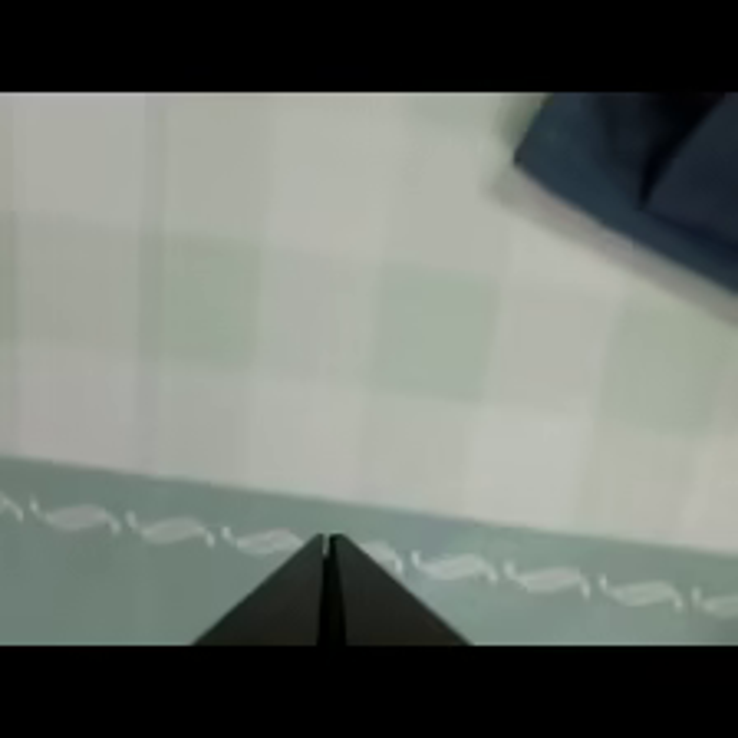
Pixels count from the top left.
Which is the far one, the point at (627,611) or the point at (149,228)? Tell me briefly.
=> That would be the point at (627,611).
Range to the point at (265,538)? Tell me briefly.
=> 0.289 meters, roughly.
How far do you reckon the point at (271,324) is from the point at (627,611)? Tell me briefly.
=> Roughly 0.178 meters in a straight line.
The point at (149,228) and the point at (265,538): distance? Tell me briefly.
=> About 0.122 meters.
Range to the point at (627,614)? Tell me briefly.
=> Estimated at 0.297 meters.
In the actual world, the point at (192,479) is how far from the point at (90,518)? Tell me briefly.
=> Approximately 0.043 meters.
Find the distance between the point at (271,324) and the camera. Tell me briefly.
=> Around 0.260 meters.
Camera distance of the point at (192,479)? Tell me briefly.
=> Around 0.281 meters.
